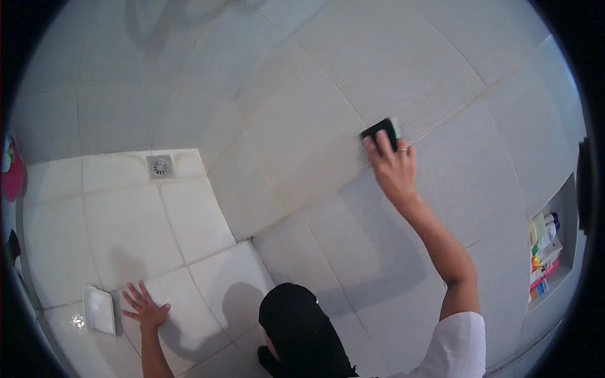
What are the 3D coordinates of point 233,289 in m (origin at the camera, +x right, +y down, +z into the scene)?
(-0.223, 0.360, 0.578)

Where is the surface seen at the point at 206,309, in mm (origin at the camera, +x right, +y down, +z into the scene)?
(-283, 388, 466)

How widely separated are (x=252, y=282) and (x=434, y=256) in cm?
60.7

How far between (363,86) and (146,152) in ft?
2.534

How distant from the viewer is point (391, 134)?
33.3cm

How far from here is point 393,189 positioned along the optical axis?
1.064 feet

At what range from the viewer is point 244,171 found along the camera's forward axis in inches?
24.33

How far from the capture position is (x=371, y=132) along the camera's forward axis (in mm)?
364

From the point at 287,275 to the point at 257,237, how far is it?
186 millimetres

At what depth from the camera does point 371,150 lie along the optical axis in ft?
1.176

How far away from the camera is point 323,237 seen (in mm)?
565

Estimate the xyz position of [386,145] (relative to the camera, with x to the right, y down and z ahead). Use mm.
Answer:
(163, -73, 320)

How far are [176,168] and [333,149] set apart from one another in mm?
593

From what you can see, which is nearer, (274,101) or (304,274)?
(274,101)

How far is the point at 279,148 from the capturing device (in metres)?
0.524

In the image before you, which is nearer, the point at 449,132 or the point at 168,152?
the point at 449,132

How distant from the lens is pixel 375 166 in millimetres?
356

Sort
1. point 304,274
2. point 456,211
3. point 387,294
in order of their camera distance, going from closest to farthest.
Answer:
point 456,211 < point 387,294 < point 304,274

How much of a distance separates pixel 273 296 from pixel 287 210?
250 mm

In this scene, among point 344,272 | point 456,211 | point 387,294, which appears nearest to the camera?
point 456,211

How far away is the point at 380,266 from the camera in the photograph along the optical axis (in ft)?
1.529

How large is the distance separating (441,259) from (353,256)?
282 millimetres

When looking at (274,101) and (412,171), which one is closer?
(412,171)
